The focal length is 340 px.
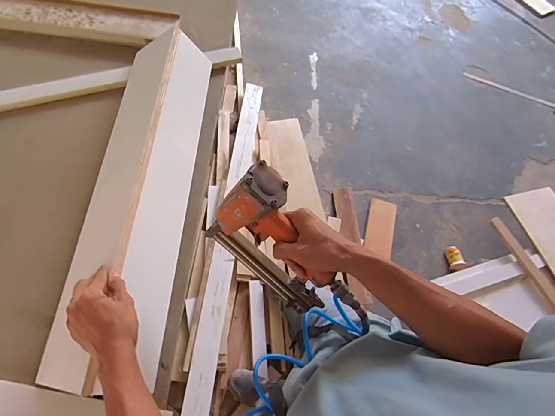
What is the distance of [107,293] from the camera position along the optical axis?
460mm

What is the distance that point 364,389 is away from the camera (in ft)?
1.30

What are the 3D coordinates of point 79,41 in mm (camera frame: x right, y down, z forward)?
(-528, -444, 844)

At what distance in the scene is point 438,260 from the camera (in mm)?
1606

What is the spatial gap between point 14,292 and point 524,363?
0.74 m

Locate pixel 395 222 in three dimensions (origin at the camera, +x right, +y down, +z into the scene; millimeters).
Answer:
(553, 70, 1652)

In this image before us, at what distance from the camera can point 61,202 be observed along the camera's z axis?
2.137 ft

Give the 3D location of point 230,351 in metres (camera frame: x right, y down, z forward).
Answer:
(-0.180, 0.541, 1.250)

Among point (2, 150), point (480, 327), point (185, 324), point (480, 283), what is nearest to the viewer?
point (480, 327)

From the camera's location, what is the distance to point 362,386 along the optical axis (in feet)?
1.33

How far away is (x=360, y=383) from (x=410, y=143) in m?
1.69

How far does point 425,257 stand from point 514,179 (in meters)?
0.75

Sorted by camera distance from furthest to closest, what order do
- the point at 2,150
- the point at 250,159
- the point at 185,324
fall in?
the point at 250,159 → the point at 185,324 → the point at 2,150

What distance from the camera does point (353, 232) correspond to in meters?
1.56

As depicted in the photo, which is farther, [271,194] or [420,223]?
[420,223]

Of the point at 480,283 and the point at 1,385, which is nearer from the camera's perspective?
the point at 1,385

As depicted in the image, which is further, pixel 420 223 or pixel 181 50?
pixel 420 223

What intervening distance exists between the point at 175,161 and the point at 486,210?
5.381 ft

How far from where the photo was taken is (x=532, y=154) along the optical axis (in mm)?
1975

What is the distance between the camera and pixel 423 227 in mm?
1679

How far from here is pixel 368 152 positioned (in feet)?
5.95

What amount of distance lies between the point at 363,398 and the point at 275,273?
21.3cm

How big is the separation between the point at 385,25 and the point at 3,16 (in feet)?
6.97
